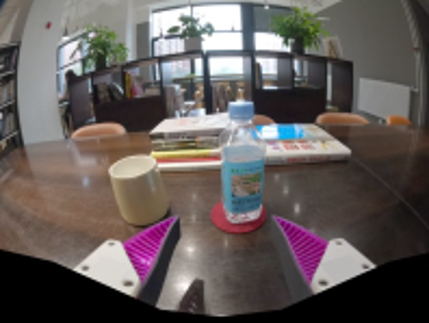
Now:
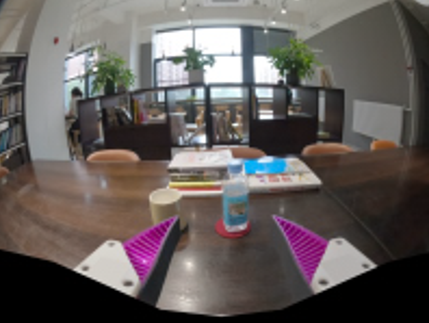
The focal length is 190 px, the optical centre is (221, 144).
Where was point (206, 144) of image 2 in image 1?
[205, 114]
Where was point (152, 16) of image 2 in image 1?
out of view
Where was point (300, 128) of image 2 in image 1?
[307, 100]
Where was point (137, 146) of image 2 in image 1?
[130, 122]
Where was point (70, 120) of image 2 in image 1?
[63, 103]
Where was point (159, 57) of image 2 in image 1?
[156, 36]
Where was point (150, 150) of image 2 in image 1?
[142, 124]
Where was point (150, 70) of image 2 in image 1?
[148, 49]
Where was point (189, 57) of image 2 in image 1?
[185, 25]
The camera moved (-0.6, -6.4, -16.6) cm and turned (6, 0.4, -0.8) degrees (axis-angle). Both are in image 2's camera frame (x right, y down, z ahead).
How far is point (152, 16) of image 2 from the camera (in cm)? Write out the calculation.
Match in image 1: out of view, so can't triangulate
Depth by eye ≈ 493.7 cm
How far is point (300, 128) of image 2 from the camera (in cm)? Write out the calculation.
Match in image 1: (307, 100)
Lens distortion: too large to triangulate
Depth by eye ≈ 180.9 cm
